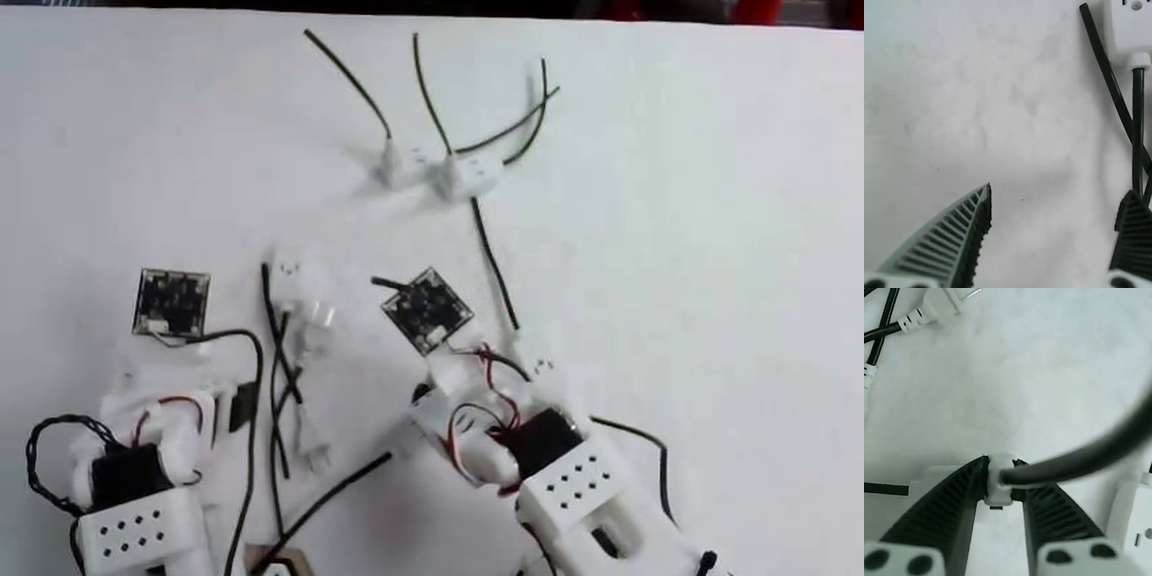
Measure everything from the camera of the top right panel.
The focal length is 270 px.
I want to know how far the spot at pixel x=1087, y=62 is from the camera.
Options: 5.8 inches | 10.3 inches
5.8 inches

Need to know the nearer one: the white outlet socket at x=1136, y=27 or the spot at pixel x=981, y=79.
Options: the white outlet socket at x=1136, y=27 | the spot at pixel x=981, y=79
the white outlet socket at x=1136, y=27

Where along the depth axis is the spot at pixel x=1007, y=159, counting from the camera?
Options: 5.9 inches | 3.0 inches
5.9 inches

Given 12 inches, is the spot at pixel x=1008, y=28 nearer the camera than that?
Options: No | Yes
Yes

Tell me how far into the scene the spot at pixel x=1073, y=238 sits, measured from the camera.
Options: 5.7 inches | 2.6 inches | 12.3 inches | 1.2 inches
5.7 inches

